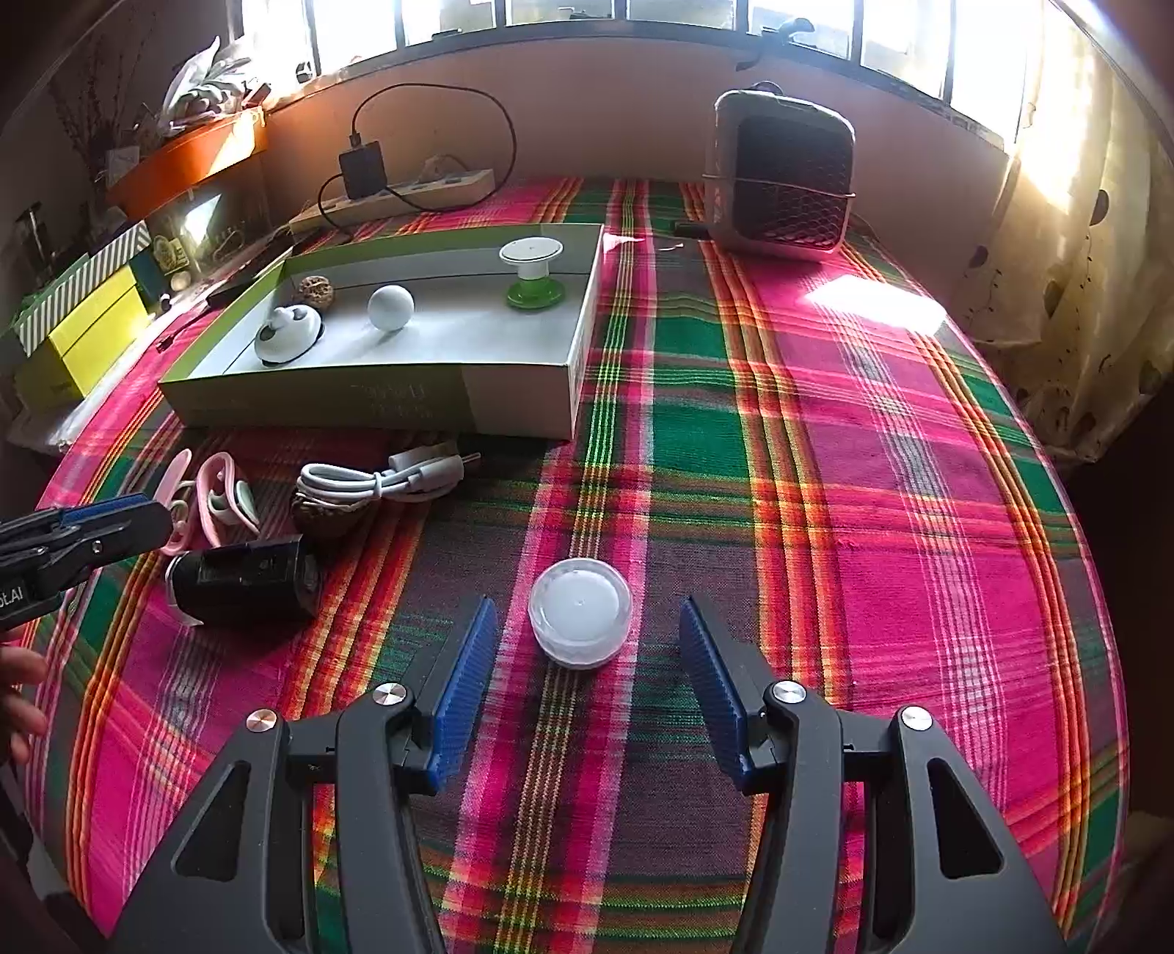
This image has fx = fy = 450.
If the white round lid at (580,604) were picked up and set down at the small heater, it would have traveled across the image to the right.
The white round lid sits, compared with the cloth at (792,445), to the left in the photo.
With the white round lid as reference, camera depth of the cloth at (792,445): farther.
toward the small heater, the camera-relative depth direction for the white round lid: farther
